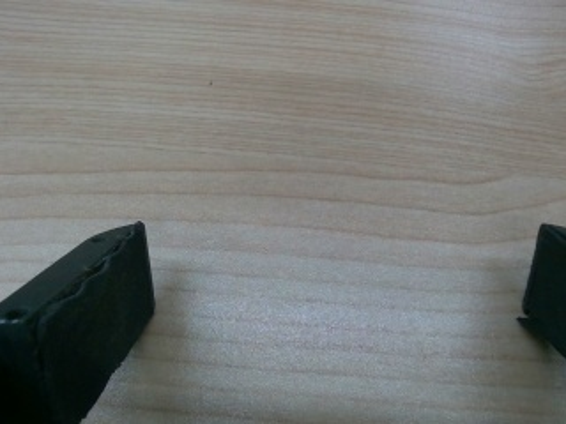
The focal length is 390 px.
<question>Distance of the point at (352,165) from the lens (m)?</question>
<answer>0.115 metres</answer>
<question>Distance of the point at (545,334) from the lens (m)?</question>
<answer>0.085 metres</answer>
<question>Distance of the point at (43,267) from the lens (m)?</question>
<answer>0.105 metres</answer>
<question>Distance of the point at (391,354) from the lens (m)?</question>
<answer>0.091 metres</answer>
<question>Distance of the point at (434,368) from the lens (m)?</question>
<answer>0.089 metres</answer>
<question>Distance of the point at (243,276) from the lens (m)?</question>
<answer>0.101 metres</answer>
